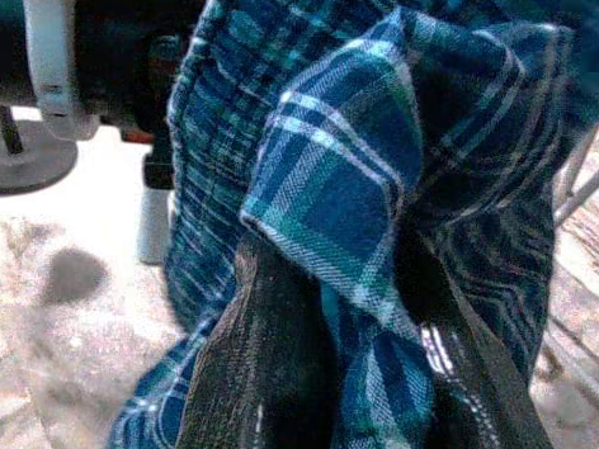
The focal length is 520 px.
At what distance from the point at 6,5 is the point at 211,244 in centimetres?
9.4

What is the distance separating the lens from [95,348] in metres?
0.95

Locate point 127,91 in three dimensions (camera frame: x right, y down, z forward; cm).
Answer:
(-5.1, -3.9, 15.2)

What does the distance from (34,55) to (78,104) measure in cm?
1.8

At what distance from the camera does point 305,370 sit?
6.0 cm

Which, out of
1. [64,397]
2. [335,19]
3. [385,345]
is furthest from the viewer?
[64,397]

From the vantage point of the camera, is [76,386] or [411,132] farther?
[76,386]

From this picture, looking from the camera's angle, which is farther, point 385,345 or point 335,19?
point 335,19

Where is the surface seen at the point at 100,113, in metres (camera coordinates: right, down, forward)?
(-0.064, -0.036, 0.164)

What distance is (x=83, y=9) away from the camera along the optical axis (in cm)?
14.3

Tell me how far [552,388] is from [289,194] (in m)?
1.16

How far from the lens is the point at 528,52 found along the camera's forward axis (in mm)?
73

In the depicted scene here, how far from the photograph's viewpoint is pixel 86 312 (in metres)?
1.00

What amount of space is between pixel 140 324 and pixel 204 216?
3.100 ft

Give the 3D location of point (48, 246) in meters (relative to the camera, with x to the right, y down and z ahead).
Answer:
(-0.536, 0.048, 1.089)

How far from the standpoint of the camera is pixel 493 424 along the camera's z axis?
5.6 centimetres

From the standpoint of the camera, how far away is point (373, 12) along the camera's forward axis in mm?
96

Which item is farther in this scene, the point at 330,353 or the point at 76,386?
the point at 76,386

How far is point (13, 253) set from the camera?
106.3cm

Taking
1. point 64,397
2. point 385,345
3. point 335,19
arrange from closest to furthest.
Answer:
point 385,345, point 335,19, point 64,397

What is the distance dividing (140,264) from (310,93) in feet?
3.56

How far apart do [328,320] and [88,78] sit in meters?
0.12

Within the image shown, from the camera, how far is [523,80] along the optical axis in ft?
0.24
